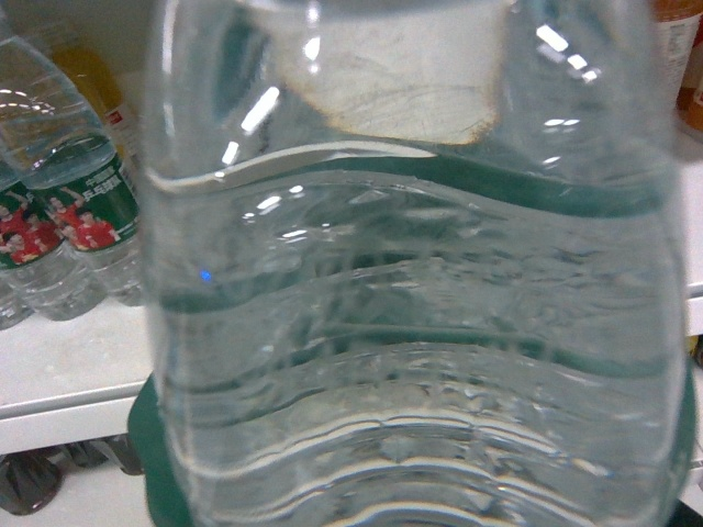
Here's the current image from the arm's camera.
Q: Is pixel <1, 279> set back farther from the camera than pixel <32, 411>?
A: yes
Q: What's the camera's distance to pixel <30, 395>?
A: approx. 31.0 centimeters
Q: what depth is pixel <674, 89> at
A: approx. 39.3 centimeters
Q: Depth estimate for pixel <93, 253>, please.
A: approx. 32.1 centimeters
